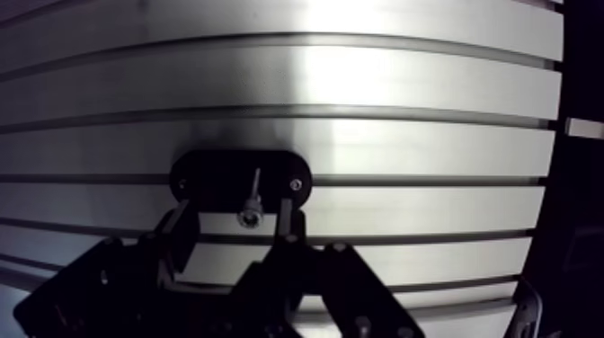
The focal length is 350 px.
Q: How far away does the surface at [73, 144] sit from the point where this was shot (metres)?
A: It's roughly 0.244 metres from the lens.
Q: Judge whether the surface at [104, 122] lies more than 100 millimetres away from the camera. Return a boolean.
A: True
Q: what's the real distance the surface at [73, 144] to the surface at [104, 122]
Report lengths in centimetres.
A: Best guess: 3.8 centimetres.
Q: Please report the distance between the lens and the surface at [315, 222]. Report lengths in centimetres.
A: It's about 26.0 centimetres away.
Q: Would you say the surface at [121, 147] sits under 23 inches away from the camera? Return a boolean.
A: True
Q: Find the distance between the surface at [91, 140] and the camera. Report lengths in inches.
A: Depth: 9.5 inches.
